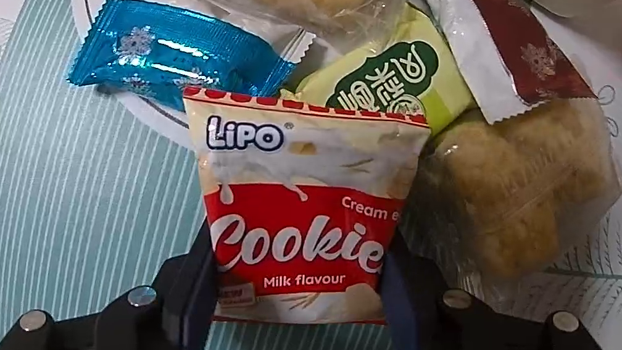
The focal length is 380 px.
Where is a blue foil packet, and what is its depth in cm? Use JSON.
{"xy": [147, 47], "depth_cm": 10.5}
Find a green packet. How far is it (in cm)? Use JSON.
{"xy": [411, 78], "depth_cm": 10.4}
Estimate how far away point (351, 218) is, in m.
0.087
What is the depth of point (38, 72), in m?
0.119
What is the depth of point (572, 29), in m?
0.133
